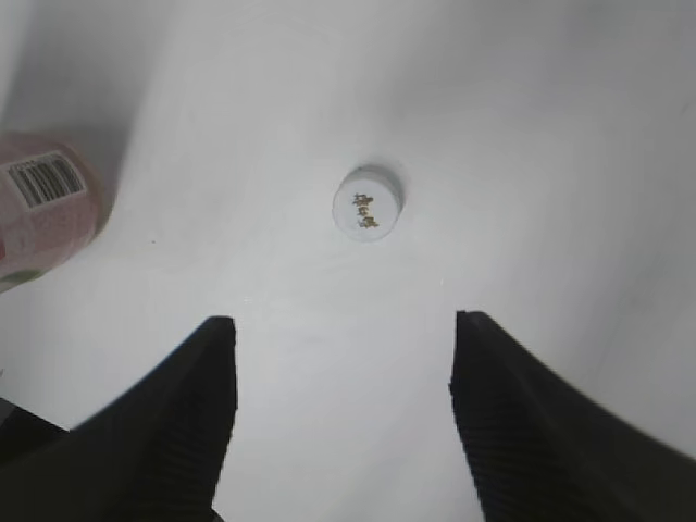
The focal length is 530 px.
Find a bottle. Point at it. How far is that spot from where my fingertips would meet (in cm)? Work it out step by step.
Where the fingertips would meet: at (345, 353), depth ≈ 12.1 cm
Bottle: at (51, 193), depth ≈ 21.9 cm
Forward = object depth - fingertip depth = 21.9 - 12.1 = 9.8 cm
Right of the fingertips ≈ -12.1 cm
Down from the fingertips ≈ -4.5 cm
Total distance = √(forward² + right² + down²) = √(9.8² + (-12.1)² + (-4.5)²) = 16.2 cm
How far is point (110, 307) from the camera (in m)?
0.27
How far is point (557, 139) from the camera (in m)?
0.22
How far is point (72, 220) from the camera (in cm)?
23.1
